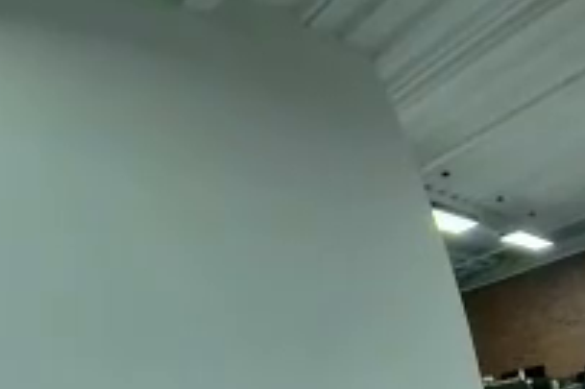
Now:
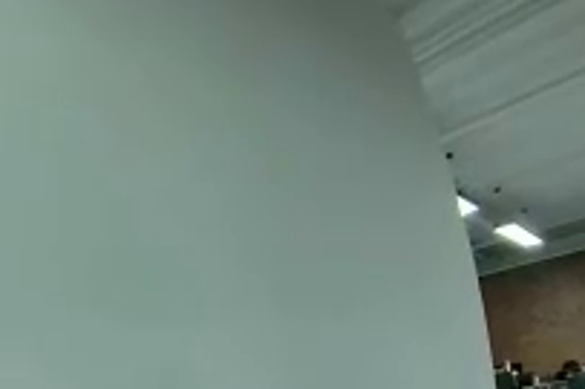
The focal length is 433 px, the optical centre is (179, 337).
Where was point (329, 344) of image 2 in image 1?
out of view
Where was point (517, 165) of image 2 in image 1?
[516, 174]
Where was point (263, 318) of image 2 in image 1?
[241, 382]
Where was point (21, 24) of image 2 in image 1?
[21, 156]
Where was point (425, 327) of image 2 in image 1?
[404, 364]
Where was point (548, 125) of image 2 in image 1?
[540, 135]
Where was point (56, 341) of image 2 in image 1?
out of view
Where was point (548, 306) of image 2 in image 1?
[567, 306]
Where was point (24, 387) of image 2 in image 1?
out of view
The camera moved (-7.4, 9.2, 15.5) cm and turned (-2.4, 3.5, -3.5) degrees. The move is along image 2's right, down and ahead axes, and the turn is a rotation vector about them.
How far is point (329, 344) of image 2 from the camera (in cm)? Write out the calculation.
Same point in image 1: out of view, so can't triangulate
Estimated depth ~ 80.2 cm
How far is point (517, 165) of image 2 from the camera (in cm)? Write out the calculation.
Same point in image 1: (516, 174)
Lens distortion: too large to triangulate
Estimated depth ~ 260.6 cm
